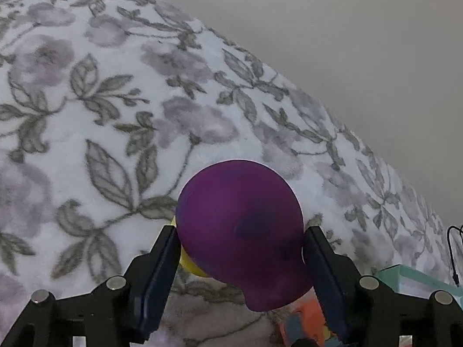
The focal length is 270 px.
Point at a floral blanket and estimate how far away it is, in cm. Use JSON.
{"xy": [57, 102], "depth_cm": 16.6}
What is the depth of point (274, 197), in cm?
10.7
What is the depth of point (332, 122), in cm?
33.2
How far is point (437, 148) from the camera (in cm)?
35.0
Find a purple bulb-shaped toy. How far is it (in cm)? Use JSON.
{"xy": [239, 220], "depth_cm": 9.8}
